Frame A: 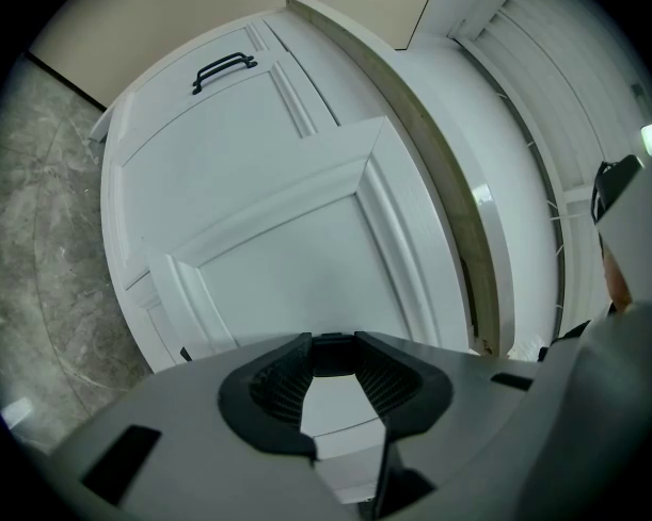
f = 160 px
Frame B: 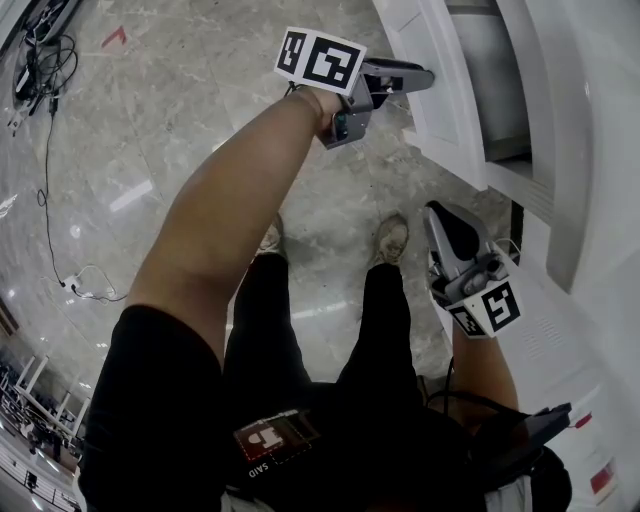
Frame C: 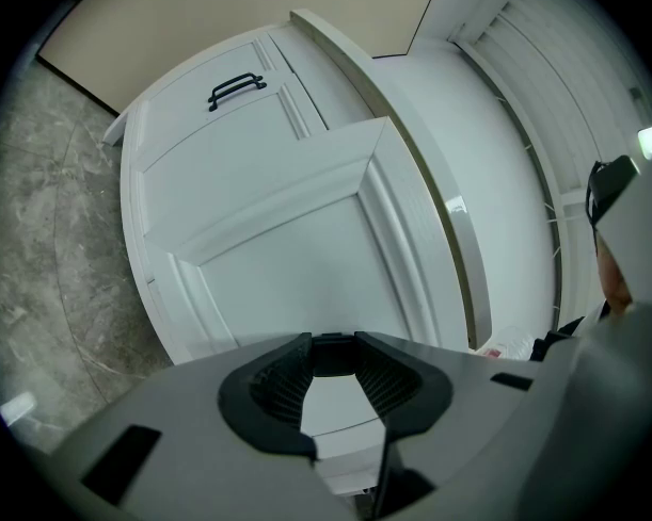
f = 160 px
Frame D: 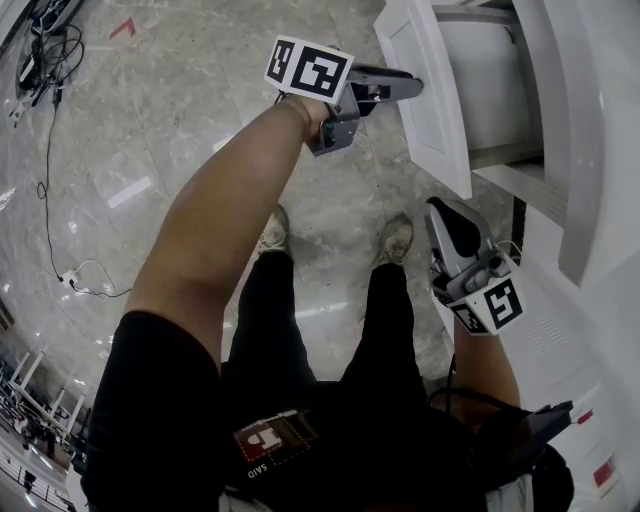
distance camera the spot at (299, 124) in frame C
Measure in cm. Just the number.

22.5

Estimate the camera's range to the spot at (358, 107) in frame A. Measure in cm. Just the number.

17.4

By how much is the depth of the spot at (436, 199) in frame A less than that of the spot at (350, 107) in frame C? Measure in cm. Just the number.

3.4

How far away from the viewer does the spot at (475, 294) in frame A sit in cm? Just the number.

19.0

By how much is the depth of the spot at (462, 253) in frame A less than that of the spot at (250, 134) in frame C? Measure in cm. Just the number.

3.4

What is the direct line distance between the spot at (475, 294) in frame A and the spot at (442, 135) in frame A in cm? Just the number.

22.7

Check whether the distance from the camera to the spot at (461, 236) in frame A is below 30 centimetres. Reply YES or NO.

YES.

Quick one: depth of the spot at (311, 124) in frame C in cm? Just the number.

22.6

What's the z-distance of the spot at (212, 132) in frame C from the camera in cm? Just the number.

22.0

